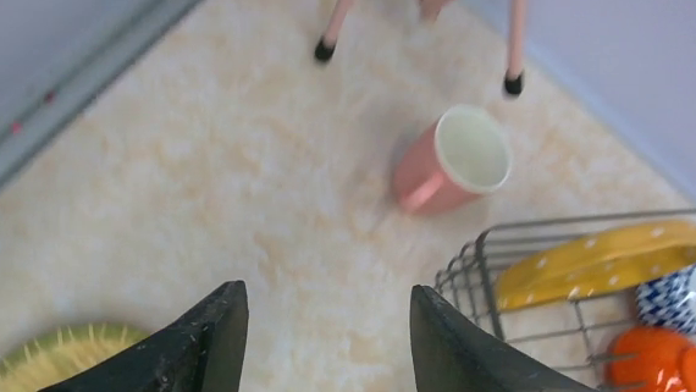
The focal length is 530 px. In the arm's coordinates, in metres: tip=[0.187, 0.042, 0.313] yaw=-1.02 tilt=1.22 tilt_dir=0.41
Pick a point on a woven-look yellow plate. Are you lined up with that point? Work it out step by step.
Woven-look yellow plate: at (619, 252)
Spot straight below the gripper: (181, 370)
Gap right in the picture ≈ 0.290 m
Gap up in the picture ≈ 0.084 m
Picture right, in the arm's axes = (cos(yaw), sin(yaw)) = (cos(-1.02), sin(-1.02)) = (0.523, -0.852)
Picture up, in the arm's axes = (-sin(yaw), cos(yaw)) = (0.852, 0.523)
Move = gap right · picture right + gap up · picture up = 0.290 · (0.523, -0.852) + 0.084 · (0.852, 0.523) = (0.223, -0.203) m
Goal = tip + move = (0.187, 0.042) + (0.223, -0.203) = (0.410, -0.161) m
Distance to move = √(0.223² + (-0.203)²) = 0.302 m
Lined up (within 0.02 m)? 0.302 ≥ 0.02, so no
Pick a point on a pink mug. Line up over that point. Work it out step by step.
Pink mug: at (425, 182)
Spot straight below the gripper: (181, 370)
Gap right in the picture ≈ 0.184 m
Gap up in the picture ≈ 0.160 m
Picture right, in the arm's axes = (cos(yaw), sin(yaw)) = (cos(-1.02), sin(-1.02)) = (0.523, -0.852)
Picture up, in the arm's axes = (-sin(yaw), cos(yaw)) = (0.852, 0.523)
Move = gap right · picture right + gap up · picture up = 0.184 · (0.523, -0.852) + 0.160 · (0.852, 0.523) = (0.233, -0.073) m
Goal = tip + move = (0.187, 0.042) + (0.233, -0.073) = (0.420, -0.031) m
Distance to move = √(0.233² + (-0.073)²) = 0.244 m
Lined up before the move (within 0.02 m)? 0.244 ≥ 0.02, so no
